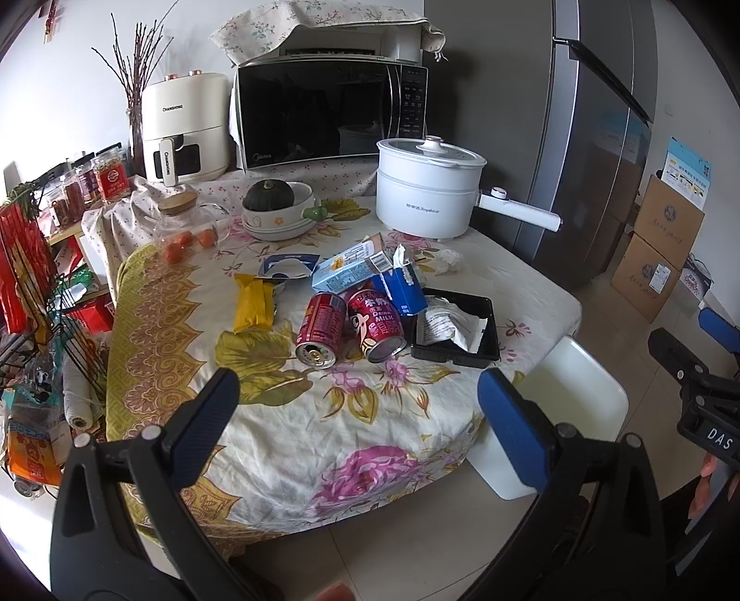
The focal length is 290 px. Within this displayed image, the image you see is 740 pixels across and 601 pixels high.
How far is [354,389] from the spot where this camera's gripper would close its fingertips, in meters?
0.201

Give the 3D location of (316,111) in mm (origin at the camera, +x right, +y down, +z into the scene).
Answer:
(-92, -400, 536)

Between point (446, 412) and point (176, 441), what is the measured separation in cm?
28.6

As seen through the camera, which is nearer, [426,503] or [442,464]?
[442,464]

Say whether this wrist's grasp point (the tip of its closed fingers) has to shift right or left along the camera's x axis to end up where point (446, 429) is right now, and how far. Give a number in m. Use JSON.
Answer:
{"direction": "right", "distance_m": 0.098}

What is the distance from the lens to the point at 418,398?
30.3 centimetres

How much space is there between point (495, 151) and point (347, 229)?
1.524 feet

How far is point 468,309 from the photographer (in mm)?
382

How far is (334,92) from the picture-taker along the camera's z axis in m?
0.518

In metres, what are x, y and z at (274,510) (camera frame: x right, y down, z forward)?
(-0.085, 0.224, 0.218)

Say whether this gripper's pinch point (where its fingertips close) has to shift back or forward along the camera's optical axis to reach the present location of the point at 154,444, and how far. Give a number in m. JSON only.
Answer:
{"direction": "back", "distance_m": 0.072}

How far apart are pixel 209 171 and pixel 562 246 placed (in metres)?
0.977

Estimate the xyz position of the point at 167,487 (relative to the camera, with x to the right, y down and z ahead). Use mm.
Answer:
(-47, 48, 45)

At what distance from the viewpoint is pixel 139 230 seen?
0.543m

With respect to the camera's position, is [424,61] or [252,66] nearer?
[252,66]

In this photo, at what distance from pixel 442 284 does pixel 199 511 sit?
18.51 inches

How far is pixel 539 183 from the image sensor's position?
21.22 inches

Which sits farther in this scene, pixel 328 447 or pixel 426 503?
pixel 426 503

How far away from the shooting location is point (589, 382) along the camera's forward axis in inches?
15.29

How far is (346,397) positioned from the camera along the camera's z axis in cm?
30.7

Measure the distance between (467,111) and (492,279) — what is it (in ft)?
1.801

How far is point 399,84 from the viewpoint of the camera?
54.1 centimetres

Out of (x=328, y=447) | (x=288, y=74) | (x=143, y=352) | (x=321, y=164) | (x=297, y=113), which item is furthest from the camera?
(x=321, y=164)

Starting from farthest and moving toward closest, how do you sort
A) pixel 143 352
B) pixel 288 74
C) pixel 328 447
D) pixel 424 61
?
pixel 424 61 → pixel 288 74 → pixel 143 352 → pixel 328 447

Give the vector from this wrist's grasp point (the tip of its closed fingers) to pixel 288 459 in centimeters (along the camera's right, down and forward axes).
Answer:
(-6.8, 13.3, 11.2)

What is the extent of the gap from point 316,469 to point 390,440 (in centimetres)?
8.2

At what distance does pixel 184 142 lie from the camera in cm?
51.8
